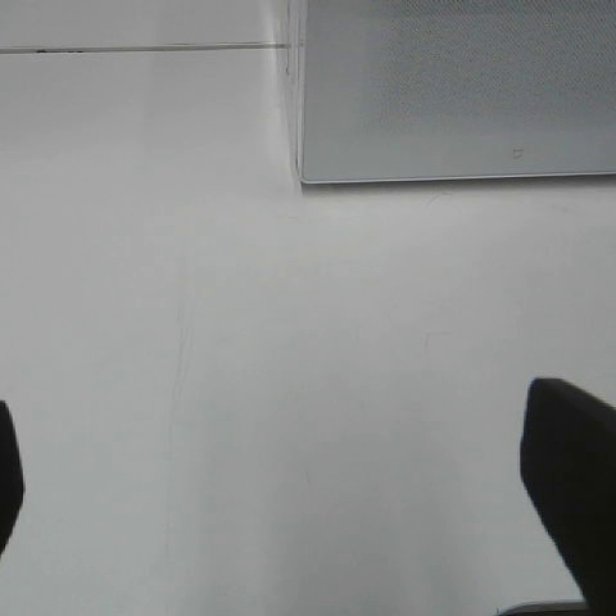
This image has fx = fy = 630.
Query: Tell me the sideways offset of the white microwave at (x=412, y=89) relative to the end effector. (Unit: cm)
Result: It's 10.3 centimeters to the right.
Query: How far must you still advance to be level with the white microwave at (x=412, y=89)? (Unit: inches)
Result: The white microwave at (x=412, y=89): 14.5 inches.
